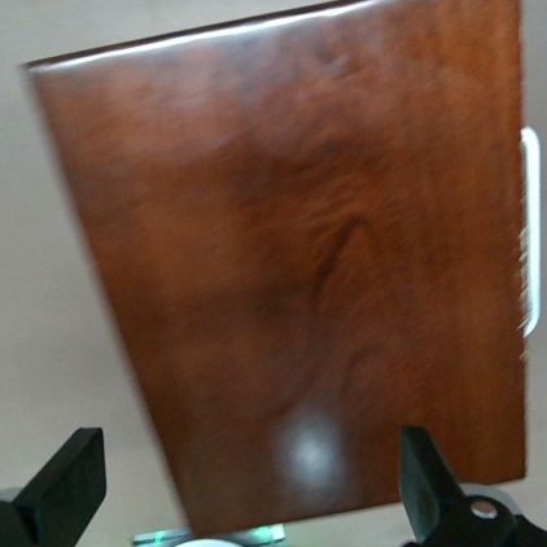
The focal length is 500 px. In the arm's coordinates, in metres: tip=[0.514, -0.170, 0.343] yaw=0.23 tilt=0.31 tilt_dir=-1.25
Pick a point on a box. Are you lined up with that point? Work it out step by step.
Box: pixel (306, 258)
Where the gripper would land: (258, 263)
Error right in the picture: about 0.028 m
Error up in the picture: about 0.002 m
Picture right, in the arm's axes = (cos(yaw), sin(yaw)) = (cos(0.23), sin(0.23)) = (0.974, 0.228)
Picture up, in the arm's axes = (-sin(yaw), cos(yaw)) = (-0.228, 0.974)
Move = error right * picture right + error up * picture up = 0.028 * (0.974, 0.228) + 0.002 * (-0.228, 0.974) = (0.027, 0.008) m
New position = tip + move = (0.514, -0.170) + (0.027, 0.008) = (0.541, -0.162) m
Distance to move = sqrt(0.027^2 + 0.008^2) = 0.028 m
Lined up (within 0.02 m)? 0.028 >= 0.02, so no
